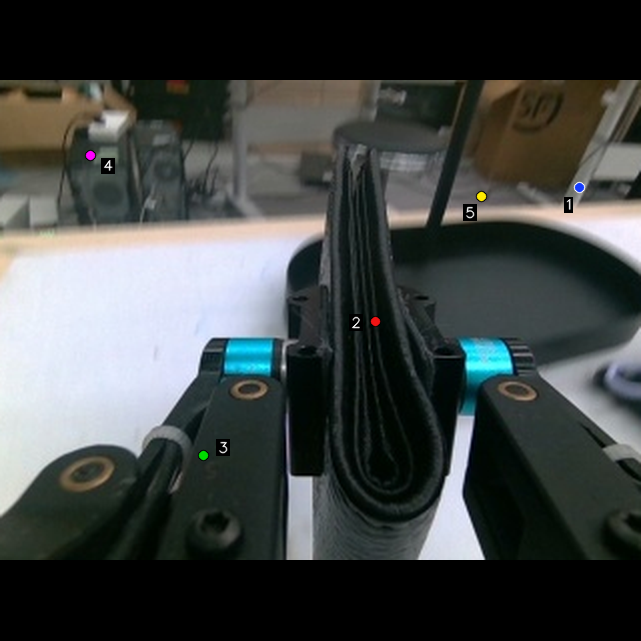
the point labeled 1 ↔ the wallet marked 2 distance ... 2.38 metres.
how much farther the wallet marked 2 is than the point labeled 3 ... 0.03 metres.
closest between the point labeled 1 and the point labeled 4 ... The point labeled 4.
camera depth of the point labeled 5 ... 2.32 metres.
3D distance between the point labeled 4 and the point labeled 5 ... 1.87 metres.
